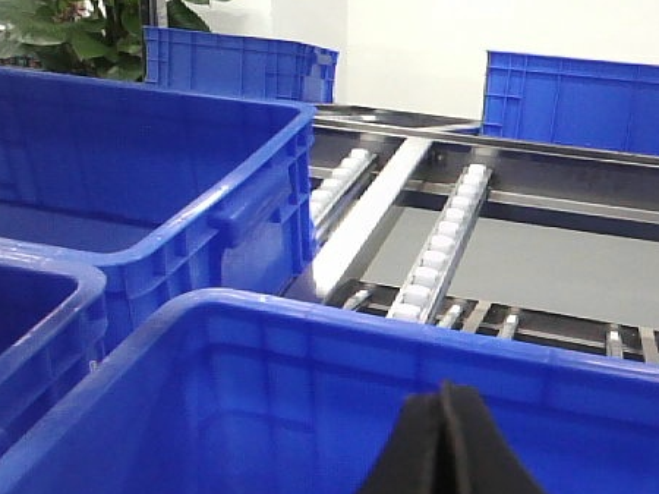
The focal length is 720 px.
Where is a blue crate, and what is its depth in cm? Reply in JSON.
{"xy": [186, 60], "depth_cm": 183.3}
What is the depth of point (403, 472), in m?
0.09
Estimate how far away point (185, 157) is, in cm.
76.9
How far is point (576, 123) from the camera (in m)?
1.42
